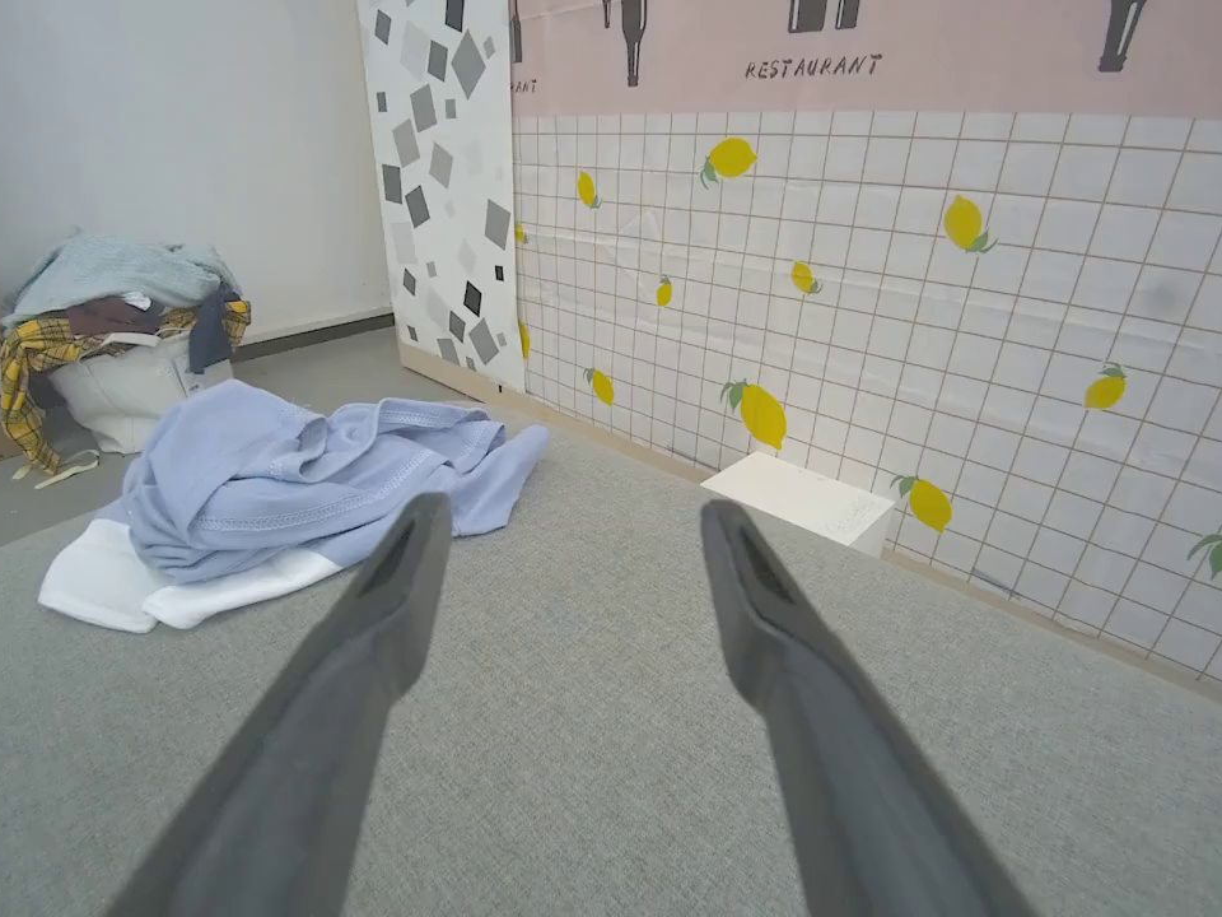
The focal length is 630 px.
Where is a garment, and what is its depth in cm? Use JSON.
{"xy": [266, 485], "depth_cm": 35.1}
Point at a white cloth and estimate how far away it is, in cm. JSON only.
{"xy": [102, 590], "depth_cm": 36.3}
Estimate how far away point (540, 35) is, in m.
1.031
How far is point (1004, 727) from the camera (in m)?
0.273
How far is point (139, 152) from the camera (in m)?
1.521
